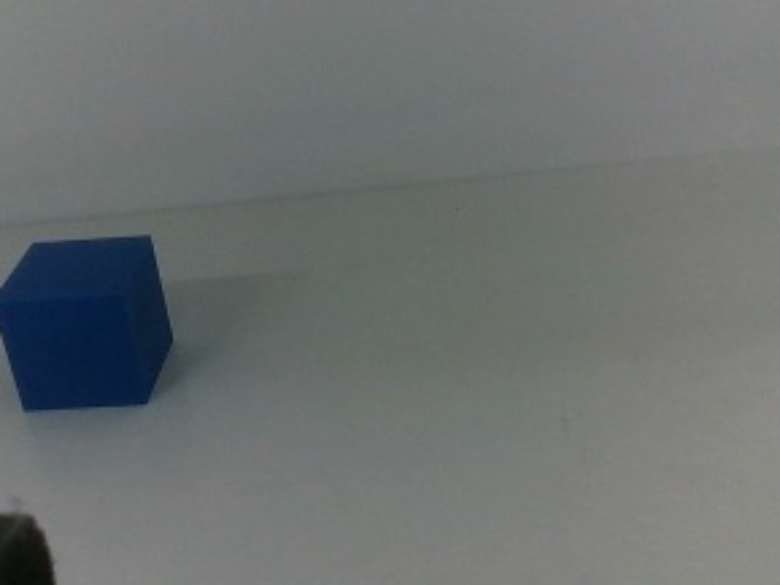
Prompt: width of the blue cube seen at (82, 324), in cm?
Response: Approximately 7.0 cm.

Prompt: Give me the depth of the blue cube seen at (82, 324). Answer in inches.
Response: Roughly 18.4 in from the viewpoint.

